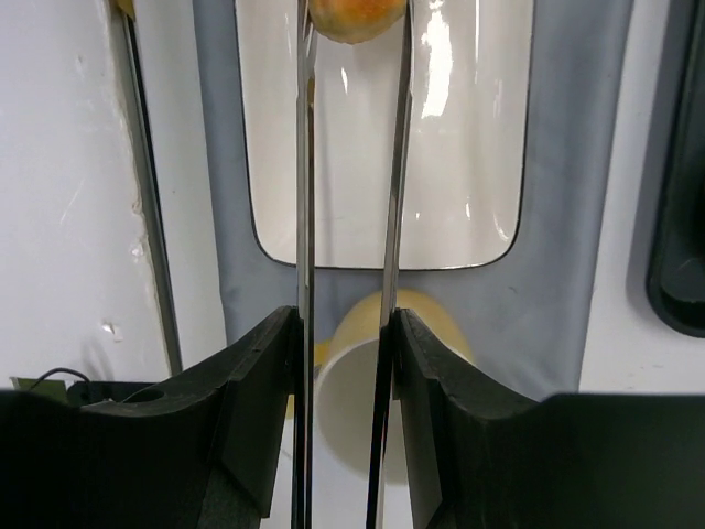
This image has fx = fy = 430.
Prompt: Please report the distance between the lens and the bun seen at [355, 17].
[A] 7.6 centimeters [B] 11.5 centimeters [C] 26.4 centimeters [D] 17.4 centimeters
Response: D

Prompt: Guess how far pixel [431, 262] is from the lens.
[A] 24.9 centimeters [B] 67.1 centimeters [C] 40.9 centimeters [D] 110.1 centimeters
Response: A

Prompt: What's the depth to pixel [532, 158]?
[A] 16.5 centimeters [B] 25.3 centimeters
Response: B

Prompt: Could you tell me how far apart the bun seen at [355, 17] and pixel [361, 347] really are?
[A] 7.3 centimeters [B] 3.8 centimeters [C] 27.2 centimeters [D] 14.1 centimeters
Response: D

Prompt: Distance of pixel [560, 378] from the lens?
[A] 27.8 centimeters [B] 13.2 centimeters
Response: A

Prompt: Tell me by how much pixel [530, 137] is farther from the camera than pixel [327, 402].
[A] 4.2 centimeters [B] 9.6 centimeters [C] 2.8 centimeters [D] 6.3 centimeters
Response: A

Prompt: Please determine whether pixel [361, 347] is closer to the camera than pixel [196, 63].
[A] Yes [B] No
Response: A

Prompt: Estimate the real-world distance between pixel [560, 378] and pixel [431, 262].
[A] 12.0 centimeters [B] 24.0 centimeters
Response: A

